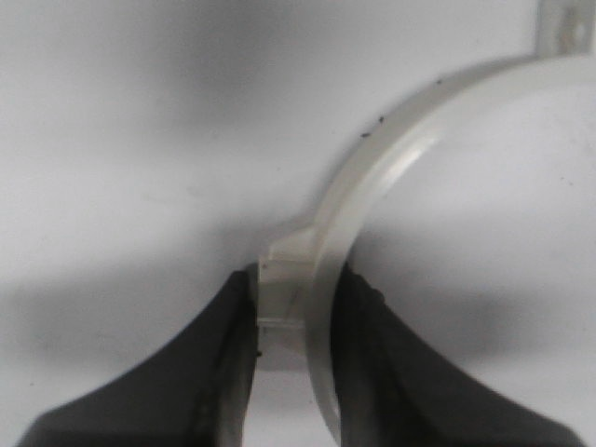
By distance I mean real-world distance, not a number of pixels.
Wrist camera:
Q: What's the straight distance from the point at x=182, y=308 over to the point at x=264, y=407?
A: ~1.5 inches.
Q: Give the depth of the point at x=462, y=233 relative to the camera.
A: ~4.9 inches.
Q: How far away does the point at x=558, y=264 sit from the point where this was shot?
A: ~5.1 inches.
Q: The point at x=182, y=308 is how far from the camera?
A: ~4.8 inches.
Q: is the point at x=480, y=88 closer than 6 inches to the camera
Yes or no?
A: Yes.
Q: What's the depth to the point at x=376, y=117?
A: ~4.5 inches.
